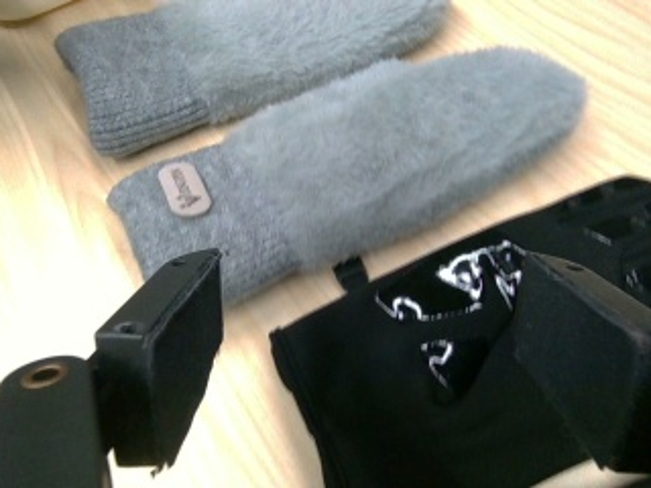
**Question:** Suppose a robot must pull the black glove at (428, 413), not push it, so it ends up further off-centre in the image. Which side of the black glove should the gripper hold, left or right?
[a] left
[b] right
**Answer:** b

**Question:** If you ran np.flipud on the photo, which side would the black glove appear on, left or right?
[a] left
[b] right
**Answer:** b

